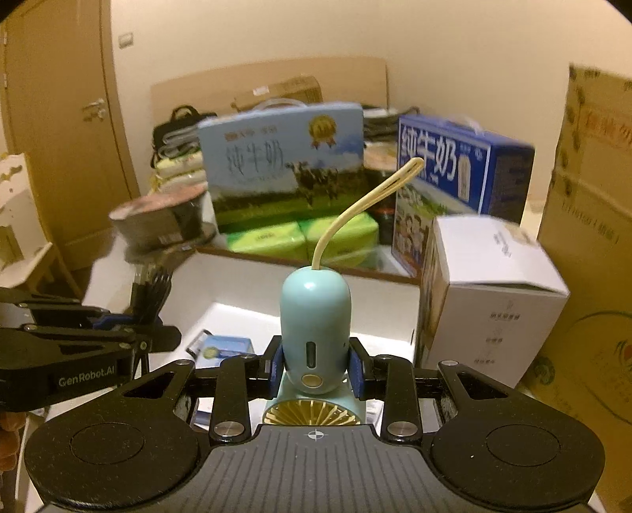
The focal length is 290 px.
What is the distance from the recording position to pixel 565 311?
0.241 metres

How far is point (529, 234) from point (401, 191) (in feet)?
0.840

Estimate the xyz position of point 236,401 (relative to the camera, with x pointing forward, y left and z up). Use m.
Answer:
(0.069, 0.021, -0.033)

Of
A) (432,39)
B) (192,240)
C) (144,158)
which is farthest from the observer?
(144,158)

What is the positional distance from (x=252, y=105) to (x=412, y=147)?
1.051m

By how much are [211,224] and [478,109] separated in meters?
1.050

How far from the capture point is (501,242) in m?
0.264

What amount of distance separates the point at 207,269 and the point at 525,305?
43.5 cm

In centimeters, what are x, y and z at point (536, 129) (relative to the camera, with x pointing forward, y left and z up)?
(66.5, -70.5, 45.9)

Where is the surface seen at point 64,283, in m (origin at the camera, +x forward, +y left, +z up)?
(1.188, 1.393, -0.059)

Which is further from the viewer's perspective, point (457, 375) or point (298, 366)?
point (298, 366)

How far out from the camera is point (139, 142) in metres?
1.320

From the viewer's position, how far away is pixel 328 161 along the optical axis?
477 mm

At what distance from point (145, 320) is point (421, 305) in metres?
0.266

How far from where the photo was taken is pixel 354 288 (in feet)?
1.231

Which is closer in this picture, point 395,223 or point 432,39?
point 395,223

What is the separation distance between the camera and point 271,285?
42.3cm

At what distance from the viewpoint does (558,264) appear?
247mm

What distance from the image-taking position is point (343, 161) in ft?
1.581

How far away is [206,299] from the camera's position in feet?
1.569

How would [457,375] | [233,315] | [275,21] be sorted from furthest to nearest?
[275,21] → [233,315] → [457,375]

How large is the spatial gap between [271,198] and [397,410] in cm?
46.8

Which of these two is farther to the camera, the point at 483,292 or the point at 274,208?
the point at 274,208
